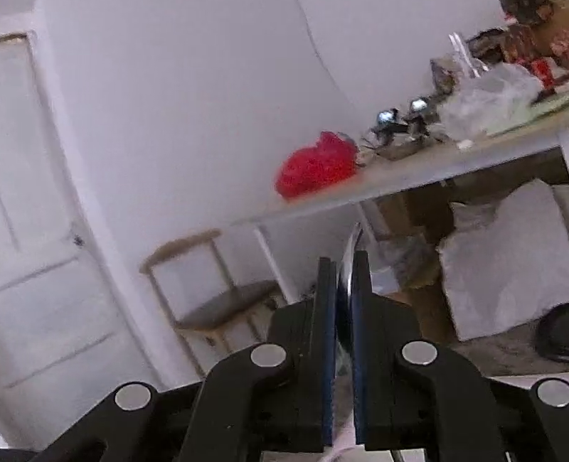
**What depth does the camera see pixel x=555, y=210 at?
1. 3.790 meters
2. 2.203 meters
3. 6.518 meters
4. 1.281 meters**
4. 1.281 meters

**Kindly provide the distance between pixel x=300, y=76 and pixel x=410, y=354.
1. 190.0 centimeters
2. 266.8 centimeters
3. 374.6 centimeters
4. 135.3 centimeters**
2. 266.8 centimeters

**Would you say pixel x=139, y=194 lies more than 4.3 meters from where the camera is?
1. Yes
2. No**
2. No

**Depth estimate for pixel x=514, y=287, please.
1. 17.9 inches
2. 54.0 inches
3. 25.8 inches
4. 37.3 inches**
2. 54.0 inches

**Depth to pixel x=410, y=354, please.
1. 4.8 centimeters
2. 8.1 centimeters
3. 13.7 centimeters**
2. 8.1 centimeters

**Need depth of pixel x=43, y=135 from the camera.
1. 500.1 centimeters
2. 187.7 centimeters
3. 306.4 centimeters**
2. 187.7 centimeters

